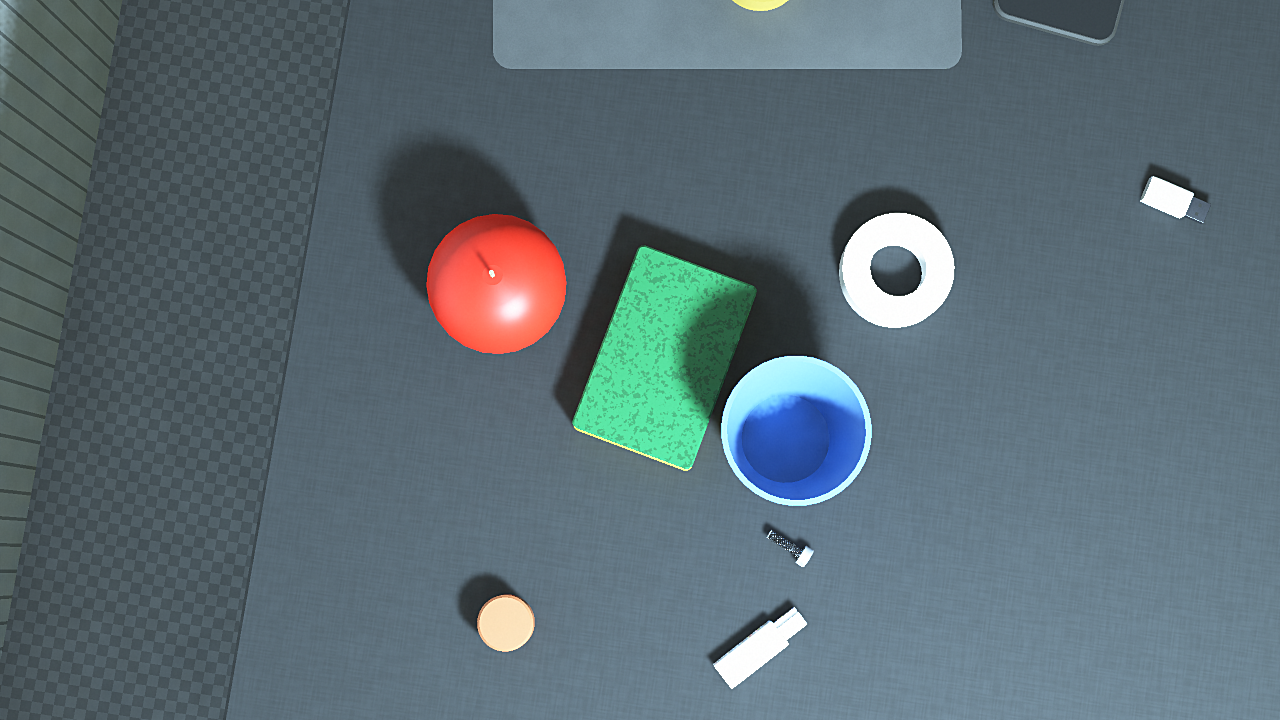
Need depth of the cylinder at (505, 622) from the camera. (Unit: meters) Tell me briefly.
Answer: It's 1.120 m away.
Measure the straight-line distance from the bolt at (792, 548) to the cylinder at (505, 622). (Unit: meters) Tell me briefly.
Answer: About 0.166 m, straight-line.
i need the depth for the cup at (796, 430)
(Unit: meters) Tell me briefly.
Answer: Maybe 1.150 m.
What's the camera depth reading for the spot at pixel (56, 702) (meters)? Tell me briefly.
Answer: The depth is 1.784 m.
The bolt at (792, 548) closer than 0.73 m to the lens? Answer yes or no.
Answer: No.
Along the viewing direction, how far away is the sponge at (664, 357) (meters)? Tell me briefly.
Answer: Maybe 1.133 m.
